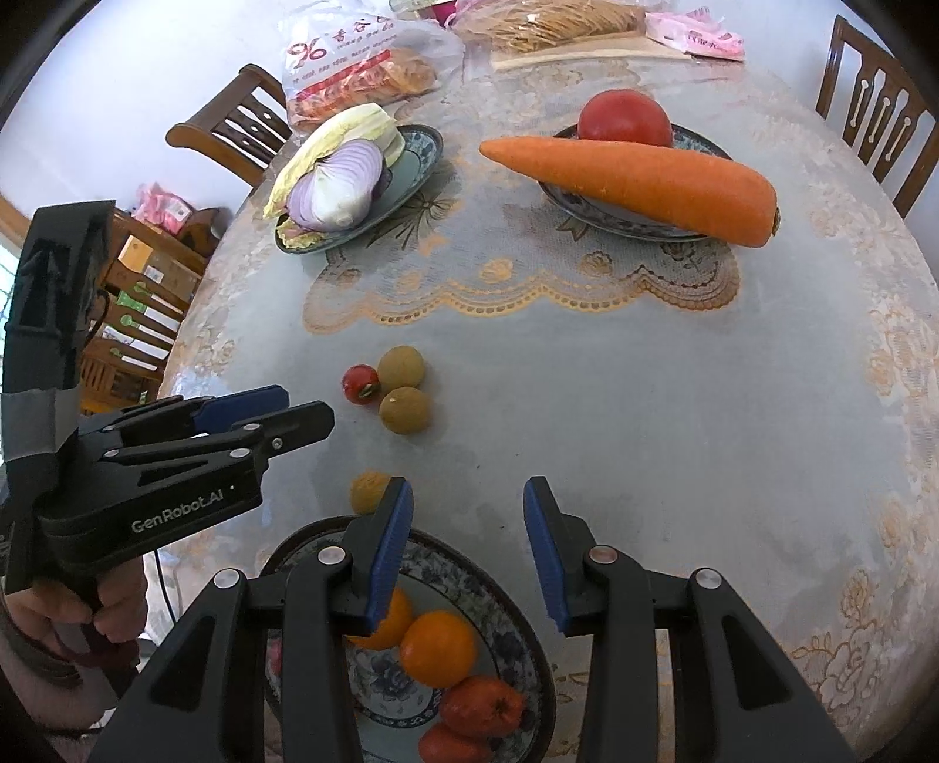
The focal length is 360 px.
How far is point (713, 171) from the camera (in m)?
0.118
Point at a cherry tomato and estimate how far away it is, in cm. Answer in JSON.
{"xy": [360, 382], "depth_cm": 18.7}
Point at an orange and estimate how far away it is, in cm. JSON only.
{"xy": [438, 647], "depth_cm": 11.5}
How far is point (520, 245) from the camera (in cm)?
21.0
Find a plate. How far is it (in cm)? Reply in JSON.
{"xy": [611, 218], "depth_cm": 18.9}
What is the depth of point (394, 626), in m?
0.126
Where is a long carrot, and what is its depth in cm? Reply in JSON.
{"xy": [696, 192], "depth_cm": 12.6}
